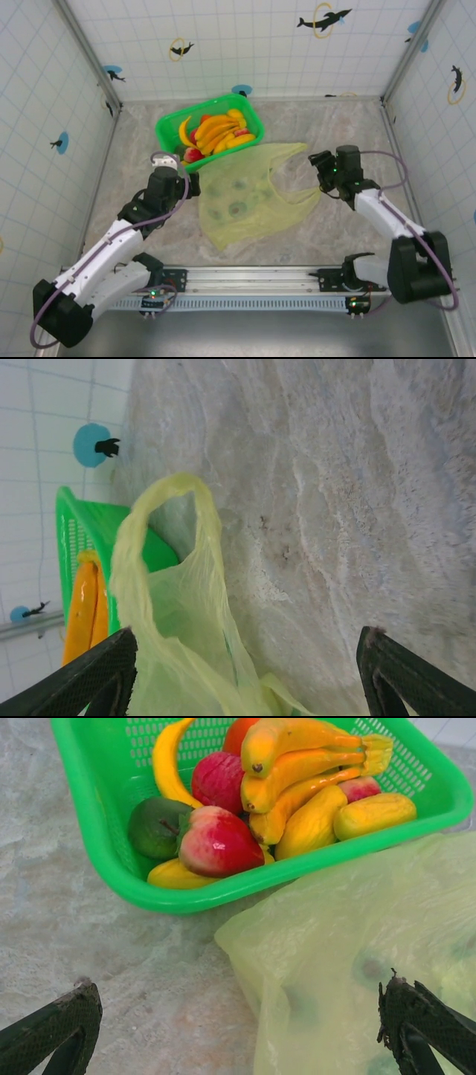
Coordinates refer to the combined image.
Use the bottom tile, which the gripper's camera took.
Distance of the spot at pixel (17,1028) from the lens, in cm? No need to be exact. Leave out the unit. 6
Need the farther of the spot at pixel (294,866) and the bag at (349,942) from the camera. bag at (349,942)
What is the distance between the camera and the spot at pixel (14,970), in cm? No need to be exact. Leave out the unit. 24
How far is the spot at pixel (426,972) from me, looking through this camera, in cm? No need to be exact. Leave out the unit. 30
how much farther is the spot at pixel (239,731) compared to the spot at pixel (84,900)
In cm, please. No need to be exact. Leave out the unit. 6
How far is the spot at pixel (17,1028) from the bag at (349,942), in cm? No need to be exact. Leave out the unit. 29
